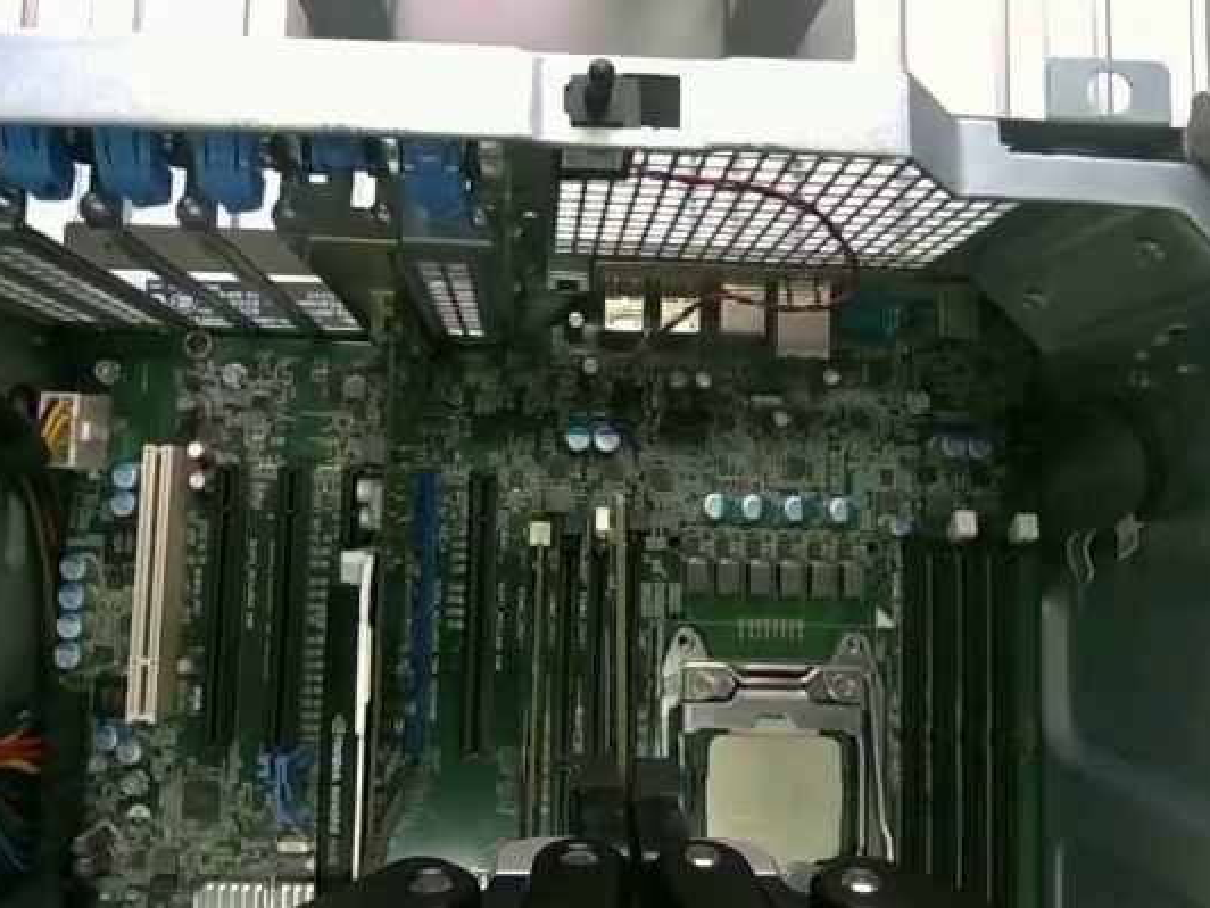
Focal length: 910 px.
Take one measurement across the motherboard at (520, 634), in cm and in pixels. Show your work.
True span ≈ 31.4 cm
Edge pixels: (58, 664), (1029, 603)
Span in pixels = √((1029 − 58)² + (664 − 603)²) = 973 px
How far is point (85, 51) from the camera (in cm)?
15.0
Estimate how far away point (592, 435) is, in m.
0.298
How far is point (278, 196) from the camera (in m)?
0.192
